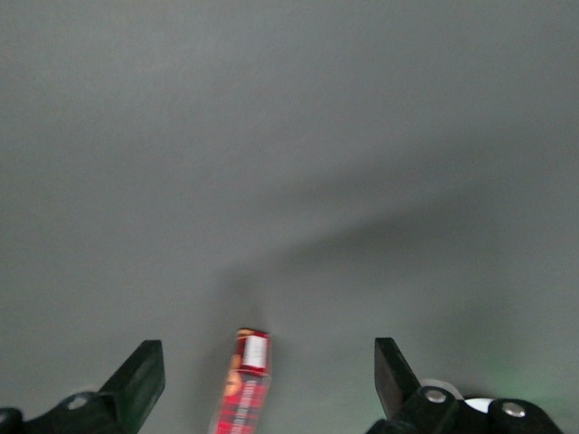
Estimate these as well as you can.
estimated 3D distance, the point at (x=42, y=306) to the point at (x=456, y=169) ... 550 millimetres
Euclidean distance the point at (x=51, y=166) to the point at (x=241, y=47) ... 252 millimetres
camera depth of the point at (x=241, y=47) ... 385 millimetres
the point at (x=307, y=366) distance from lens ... 516 millimetres
